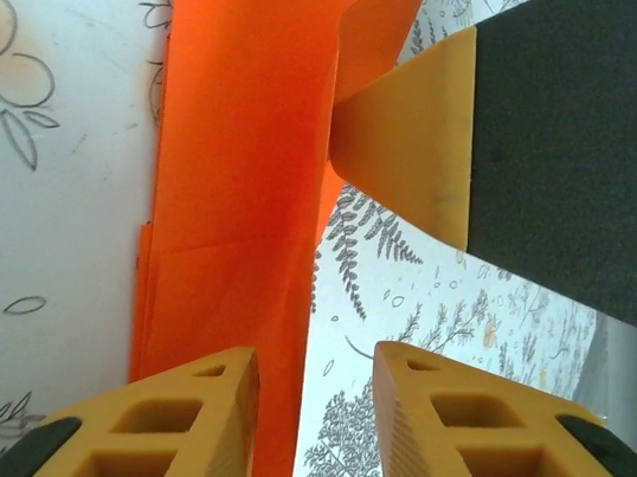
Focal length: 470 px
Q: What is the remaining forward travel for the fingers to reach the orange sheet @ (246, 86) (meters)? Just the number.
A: 0.039
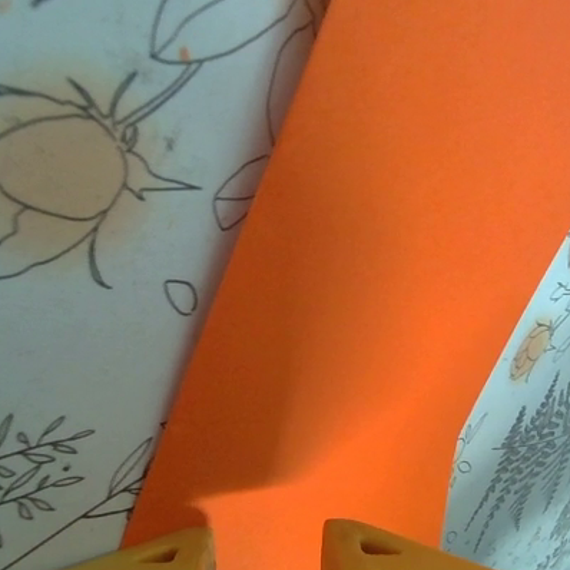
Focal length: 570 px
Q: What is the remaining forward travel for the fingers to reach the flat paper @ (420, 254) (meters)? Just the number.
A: 0.024
